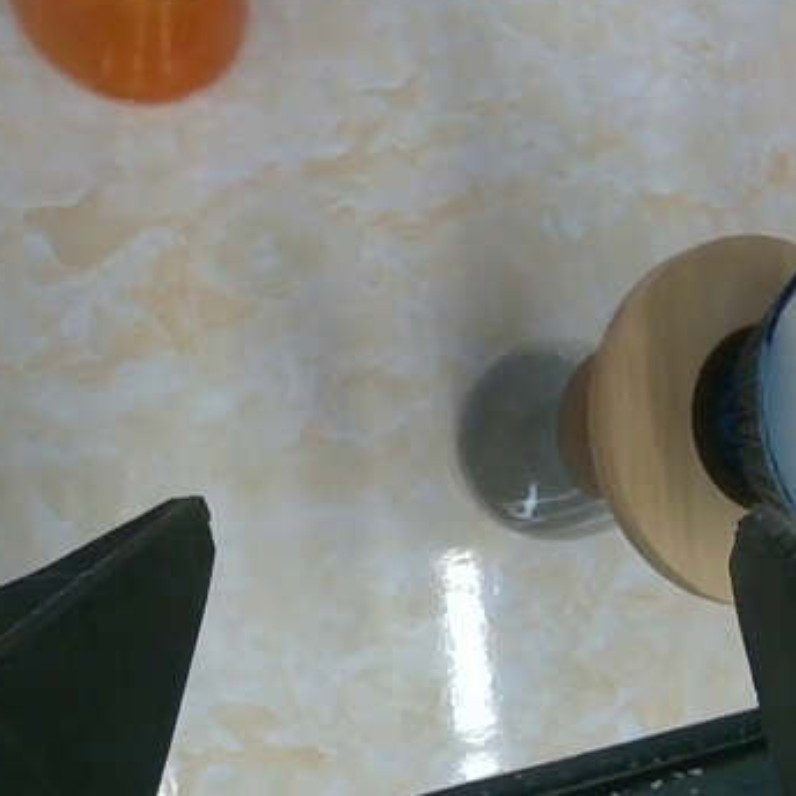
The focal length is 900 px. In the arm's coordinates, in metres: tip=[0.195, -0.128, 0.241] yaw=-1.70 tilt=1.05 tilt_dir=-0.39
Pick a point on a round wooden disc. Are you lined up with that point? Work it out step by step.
Round wooden disc: pixel (716, 289)
Spot straight below the gripper: (239, 524)
Error right in the picture: about 0.123 m
Error up in the picture: about 0.073 m
Picture right, in the arm's axes = (cos(yaw), sin(yaw)) = (cos(-1.70), sin(-1.70)) = (-0.129, -0.992)
Picture up, in the arm's axes = (-sin(yaw), cos(yaw)) = (0.992, -0.129)
Move = error right * picture right + error up * picture up = 0.123 * (-0.129, -0.992) + 0.073 * (0.992, -0.129) = (0.057, -0.131) m
Target = tip + move = (0.195, -0.128) + (0.057, -0.131) = (0.252, -0.259) m
Length of the move = sqrt(0.057^2 + (-0.131)^2) = 0.143 m
Lined up (within 0.02 m)? 0.143 >= 0.02, so no
